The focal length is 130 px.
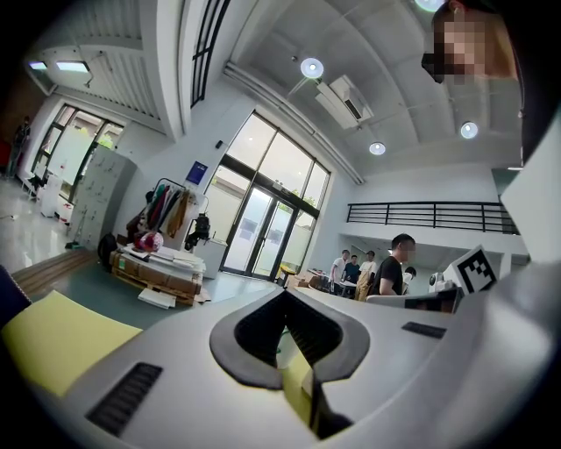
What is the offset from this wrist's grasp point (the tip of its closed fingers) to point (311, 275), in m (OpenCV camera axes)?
(0.779, 1.349, 3.242)

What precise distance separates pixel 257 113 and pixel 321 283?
5.258m

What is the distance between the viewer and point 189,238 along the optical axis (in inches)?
83.33

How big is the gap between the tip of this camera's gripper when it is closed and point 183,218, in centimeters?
242.2

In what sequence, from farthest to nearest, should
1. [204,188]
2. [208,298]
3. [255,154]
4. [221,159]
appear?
[255,154] → [221,159] → [204,188] → [208,298]

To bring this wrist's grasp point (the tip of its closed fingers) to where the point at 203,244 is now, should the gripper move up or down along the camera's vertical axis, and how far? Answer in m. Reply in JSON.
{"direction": "down", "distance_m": 0.349}

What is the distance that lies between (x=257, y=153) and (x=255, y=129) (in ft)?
2.522

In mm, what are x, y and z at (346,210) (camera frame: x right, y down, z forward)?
(2584, -492, 4993)

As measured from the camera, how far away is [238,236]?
3.246 metres

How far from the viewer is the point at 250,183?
329.5cm

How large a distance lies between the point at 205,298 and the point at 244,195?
8.023 feet

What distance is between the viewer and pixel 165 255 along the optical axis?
4.602 ft

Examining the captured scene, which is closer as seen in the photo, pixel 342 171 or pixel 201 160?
pixel 201 160

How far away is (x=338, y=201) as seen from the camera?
472.1 centimetres

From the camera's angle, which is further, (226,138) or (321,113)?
(321,113)

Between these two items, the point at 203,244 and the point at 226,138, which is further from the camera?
the point at 226,138

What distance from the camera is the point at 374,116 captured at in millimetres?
3119

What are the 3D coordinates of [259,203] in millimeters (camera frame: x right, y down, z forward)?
(-615, -541, 3501)

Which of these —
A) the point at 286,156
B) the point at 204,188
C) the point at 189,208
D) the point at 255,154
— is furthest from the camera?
the point at 286,156

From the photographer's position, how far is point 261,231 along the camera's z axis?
11.671ft

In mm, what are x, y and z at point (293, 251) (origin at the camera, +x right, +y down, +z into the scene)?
(355, 892, 4143)

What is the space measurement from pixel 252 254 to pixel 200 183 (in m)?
2.123

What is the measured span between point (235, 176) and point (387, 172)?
5344mm

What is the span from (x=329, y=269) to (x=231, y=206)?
389.1 centimetres

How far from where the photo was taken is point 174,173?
2143mm

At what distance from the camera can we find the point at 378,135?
3.707 m

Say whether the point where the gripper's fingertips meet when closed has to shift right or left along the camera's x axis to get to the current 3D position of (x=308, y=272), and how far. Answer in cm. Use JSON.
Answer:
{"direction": "right", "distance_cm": 74.6}
